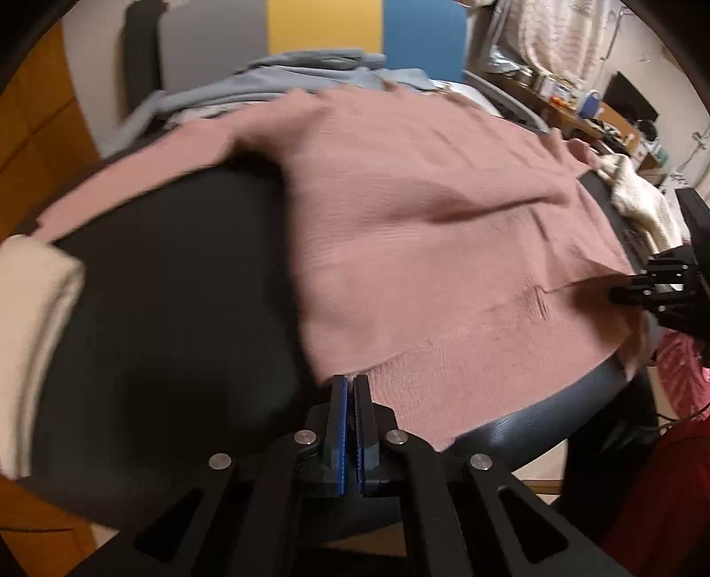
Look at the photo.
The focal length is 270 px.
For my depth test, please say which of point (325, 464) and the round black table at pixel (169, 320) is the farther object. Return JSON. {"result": "round black table at pixel (169, 320)"}
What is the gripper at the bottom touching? It is touching the lower edge of the pink sweater.
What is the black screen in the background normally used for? Displaying images or video
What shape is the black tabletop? Round
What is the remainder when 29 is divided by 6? 5
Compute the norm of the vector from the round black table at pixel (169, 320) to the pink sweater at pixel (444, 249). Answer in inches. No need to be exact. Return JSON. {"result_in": 8}
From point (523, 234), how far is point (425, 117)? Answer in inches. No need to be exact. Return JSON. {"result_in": 10}
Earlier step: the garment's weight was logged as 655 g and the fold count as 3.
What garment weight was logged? 655 g
